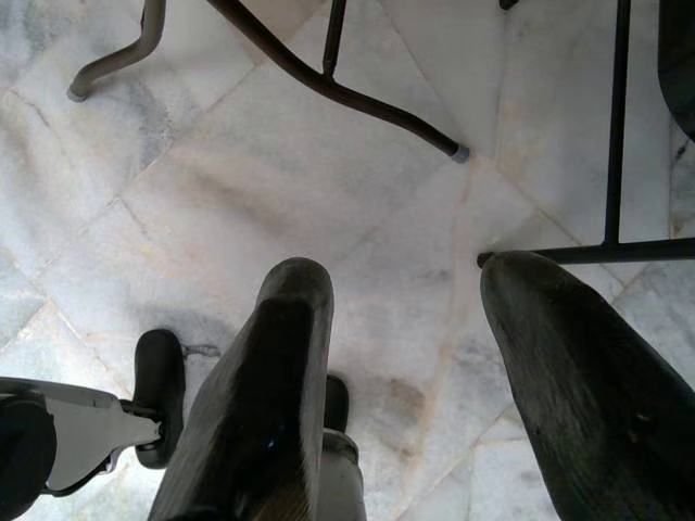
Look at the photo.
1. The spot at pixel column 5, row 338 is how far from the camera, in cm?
approx. 68 cm
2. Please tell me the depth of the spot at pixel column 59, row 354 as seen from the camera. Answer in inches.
approx. 26 in
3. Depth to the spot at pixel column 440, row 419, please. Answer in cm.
approx. 63 cm
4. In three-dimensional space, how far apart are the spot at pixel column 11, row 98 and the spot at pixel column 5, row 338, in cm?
approx. 39 cm
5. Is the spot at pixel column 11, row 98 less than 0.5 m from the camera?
no
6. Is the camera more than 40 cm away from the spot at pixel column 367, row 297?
yes
